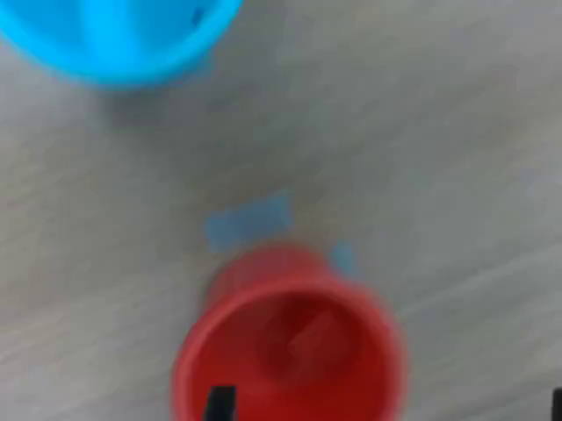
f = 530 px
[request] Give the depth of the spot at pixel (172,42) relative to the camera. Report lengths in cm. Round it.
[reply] 24
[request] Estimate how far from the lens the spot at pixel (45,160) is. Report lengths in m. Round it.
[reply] 0.26
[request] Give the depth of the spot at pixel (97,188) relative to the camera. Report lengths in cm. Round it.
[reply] 26
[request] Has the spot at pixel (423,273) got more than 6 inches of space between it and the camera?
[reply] Yes.
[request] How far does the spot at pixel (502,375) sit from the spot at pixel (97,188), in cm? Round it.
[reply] 25
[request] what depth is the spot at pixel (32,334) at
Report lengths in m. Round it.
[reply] 0.28
